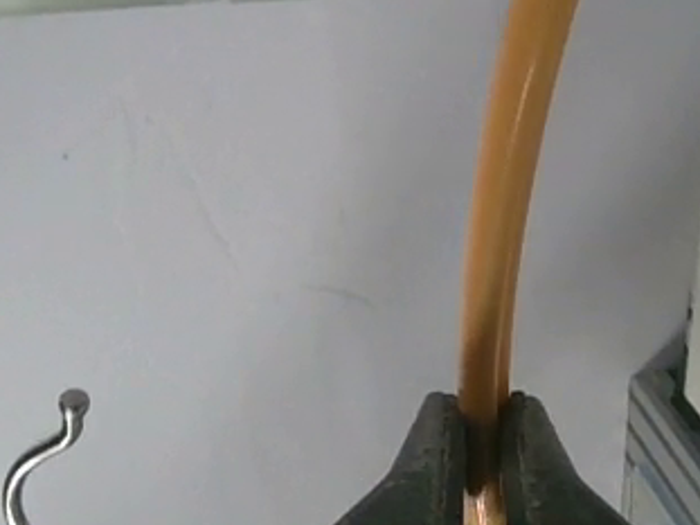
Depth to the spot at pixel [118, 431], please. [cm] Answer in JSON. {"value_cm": 65.3}
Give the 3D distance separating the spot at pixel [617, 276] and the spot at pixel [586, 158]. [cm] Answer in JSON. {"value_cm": 9.5}
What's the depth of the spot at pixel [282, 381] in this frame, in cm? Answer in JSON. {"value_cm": 65.7}
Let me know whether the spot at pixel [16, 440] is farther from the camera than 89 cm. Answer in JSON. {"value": false}
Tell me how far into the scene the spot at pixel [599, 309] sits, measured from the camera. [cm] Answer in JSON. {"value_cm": 67.0}
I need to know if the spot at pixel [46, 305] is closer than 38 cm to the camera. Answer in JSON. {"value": false}
